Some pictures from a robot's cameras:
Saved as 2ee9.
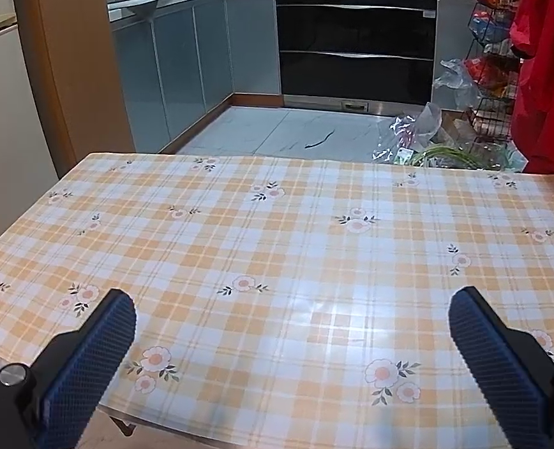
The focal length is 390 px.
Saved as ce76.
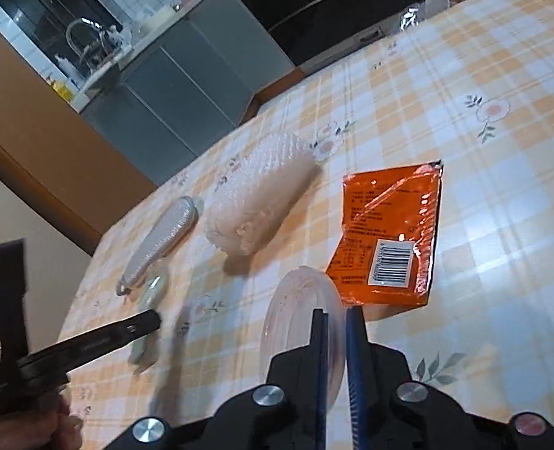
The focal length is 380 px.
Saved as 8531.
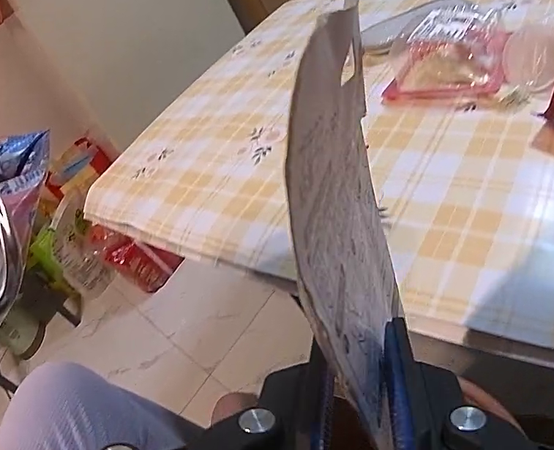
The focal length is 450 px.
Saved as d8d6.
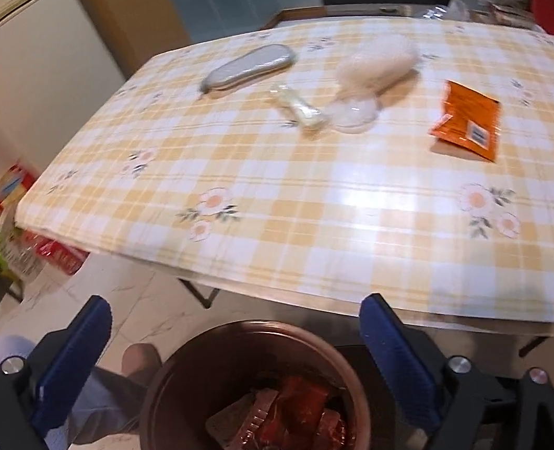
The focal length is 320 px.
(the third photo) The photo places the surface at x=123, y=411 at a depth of 0.44 m.
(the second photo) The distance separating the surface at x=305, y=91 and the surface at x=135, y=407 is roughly 0.47 m.
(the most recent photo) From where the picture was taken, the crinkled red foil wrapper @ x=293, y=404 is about 0.36 m away.
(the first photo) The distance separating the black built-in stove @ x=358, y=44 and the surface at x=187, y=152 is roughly 1.10 m.
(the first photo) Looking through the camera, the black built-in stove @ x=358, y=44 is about 1.98 m away.
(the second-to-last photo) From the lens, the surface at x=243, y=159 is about 0.49 m away.
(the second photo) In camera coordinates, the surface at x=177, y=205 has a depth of 0.54 m.
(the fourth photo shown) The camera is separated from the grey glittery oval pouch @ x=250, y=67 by 0.49 m.
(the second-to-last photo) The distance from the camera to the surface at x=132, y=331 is 1.18 m.
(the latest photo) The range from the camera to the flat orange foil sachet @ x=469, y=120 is 0.30 m.
